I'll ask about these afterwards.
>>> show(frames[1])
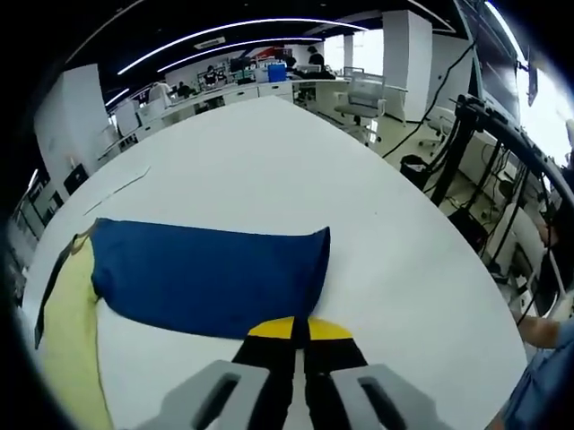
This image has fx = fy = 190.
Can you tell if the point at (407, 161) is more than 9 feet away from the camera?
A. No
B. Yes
A.

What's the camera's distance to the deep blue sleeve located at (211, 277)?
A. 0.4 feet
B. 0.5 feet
B.

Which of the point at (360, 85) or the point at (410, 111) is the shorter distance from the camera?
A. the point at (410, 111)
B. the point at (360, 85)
B.

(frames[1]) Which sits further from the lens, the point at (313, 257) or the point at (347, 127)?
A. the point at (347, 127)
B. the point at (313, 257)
A.

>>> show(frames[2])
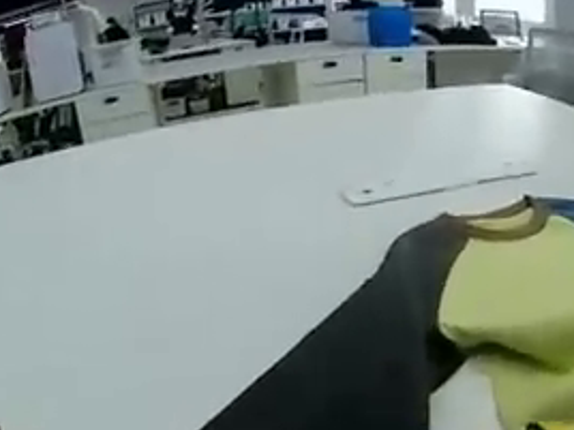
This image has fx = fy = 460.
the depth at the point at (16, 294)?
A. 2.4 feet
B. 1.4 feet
B.

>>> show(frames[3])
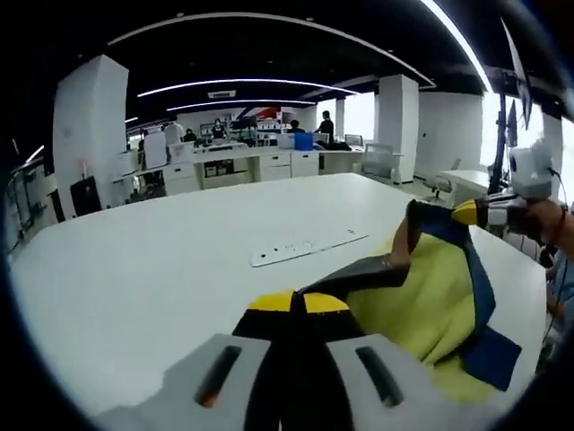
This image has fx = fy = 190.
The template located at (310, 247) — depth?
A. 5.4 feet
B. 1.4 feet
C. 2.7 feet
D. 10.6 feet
B.

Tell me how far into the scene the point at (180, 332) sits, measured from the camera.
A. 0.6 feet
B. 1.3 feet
A.

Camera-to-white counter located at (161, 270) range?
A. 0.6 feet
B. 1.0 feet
B.

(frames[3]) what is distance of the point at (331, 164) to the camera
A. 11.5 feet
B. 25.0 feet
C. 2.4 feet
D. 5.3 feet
A.

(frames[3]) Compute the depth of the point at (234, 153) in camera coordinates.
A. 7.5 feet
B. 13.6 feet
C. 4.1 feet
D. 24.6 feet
A.

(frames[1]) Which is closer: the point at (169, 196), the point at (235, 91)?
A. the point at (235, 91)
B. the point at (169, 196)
B.

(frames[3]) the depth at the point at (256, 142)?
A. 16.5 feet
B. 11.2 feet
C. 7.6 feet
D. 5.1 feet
A.

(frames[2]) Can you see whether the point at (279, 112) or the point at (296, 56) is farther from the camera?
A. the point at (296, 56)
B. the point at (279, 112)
A.

